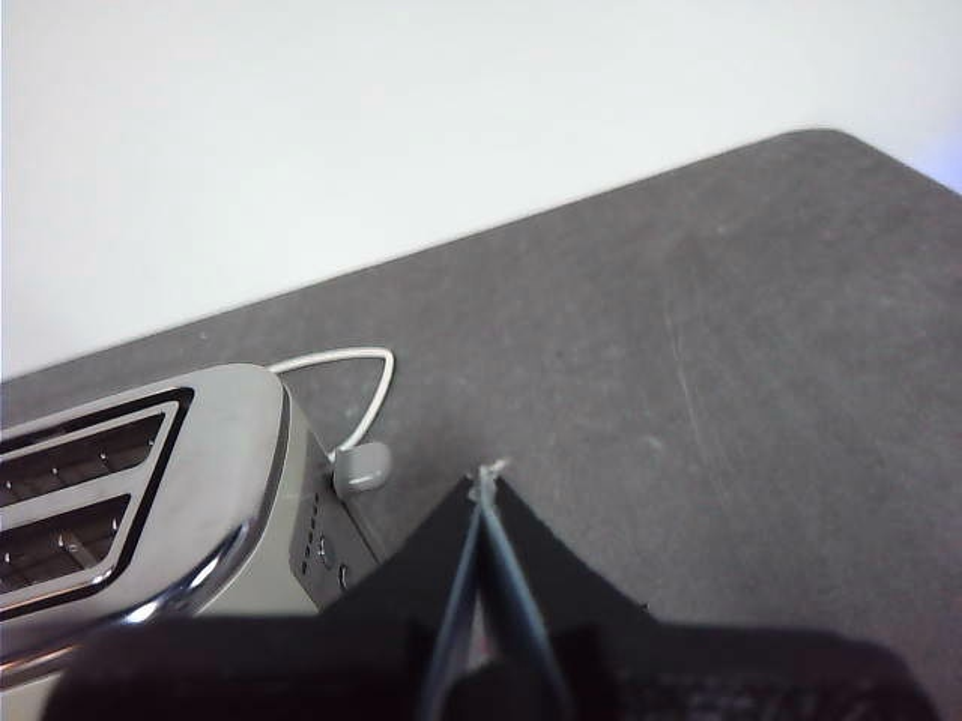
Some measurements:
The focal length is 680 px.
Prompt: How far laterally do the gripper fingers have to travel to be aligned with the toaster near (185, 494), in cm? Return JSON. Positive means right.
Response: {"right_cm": -11.9}

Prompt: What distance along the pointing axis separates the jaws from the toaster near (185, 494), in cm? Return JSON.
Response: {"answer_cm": 11.2}

